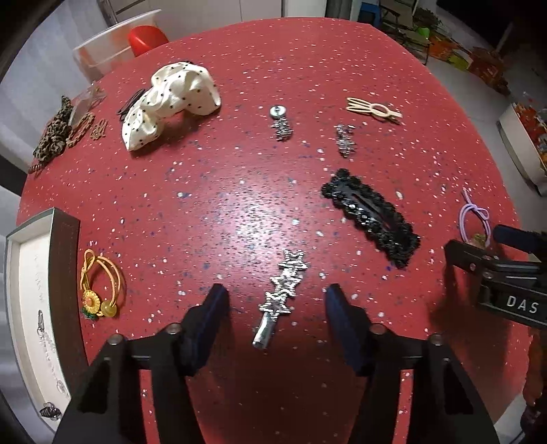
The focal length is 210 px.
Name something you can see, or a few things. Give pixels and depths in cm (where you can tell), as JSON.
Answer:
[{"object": "beige clip", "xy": [374, 110], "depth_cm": 15.9}, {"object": "purple hair tie", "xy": [474, 213]}, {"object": "yellow sunflower hair tie", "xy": [99, 290]}, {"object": "dotted scrunchie", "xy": [171, 102], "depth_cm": 12.1}, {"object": "silver star hair clip", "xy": [283, 294], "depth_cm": 12.0}, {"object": "black beaded clip", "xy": [371, 219], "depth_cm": 12.8}]

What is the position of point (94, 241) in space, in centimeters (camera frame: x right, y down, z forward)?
(-15.7, 0.7, 13.4)

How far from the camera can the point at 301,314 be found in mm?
121

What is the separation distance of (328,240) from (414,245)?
0.063 metres

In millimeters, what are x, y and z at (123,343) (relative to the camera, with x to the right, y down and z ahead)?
(-61, 44, 60)

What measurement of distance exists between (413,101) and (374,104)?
0.246 ft

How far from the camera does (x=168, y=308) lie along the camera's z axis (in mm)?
122

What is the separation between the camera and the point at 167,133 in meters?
0.158

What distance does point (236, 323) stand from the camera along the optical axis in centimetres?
12.0

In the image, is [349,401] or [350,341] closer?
[350,341]

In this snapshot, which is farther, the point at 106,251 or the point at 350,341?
the point at 106,251

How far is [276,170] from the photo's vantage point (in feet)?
0.476

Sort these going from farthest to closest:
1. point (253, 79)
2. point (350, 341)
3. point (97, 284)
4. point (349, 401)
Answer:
point (253, 79) > point (97, 284) > point (349, 401) > point (350, 341)

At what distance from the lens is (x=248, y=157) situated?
0.486ft

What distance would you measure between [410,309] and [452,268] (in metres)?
0.056

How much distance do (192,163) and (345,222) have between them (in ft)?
0.394

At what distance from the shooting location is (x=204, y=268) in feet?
0.421

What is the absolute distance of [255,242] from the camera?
0.132 meters
